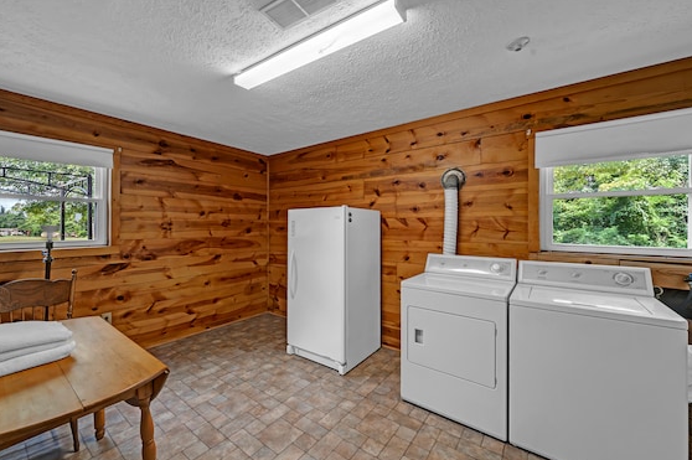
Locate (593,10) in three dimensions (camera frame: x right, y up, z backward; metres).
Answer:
(1.18, 1.06, -1.50)

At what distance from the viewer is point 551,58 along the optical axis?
1942mm

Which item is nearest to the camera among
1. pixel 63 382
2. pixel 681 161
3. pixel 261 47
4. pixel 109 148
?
pixel 63 382

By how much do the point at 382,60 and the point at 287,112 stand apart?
1123mm

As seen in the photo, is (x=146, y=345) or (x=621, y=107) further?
(x=146, y=345)

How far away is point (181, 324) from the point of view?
331 centimetres

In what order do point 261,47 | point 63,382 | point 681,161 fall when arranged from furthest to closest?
point 681,161
point 261,47
point 63,382

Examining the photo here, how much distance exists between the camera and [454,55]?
1858 mm

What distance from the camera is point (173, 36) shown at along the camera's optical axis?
157 centimetres

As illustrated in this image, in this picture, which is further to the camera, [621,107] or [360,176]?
[360,176]

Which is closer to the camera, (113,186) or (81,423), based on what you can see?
(81,423)

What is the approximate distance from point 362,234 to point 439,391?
1.39m

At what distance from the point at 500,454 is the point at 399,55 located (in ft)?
7.77

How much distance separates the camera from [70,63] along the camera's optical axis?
181 cm

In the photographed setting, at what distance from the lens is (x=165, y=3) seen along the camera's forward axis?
1323 millimetres

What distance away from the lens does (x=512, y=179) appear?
258cm

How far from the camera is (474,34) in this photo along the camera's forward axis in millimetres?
1657

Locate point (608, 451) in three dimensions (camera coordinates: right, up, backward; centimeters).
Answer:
(131, -111, -167)

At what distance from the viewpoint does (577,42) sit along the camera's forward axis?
1.77 m

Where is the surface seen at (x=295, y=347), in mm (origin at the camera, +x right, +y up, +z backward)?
(-498, -1136, -3035)

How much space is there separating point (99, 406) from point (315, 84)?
6.93 feet

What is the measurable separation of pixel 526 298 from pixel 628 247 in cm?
102

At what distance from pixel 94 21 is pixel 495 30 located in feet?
6.73
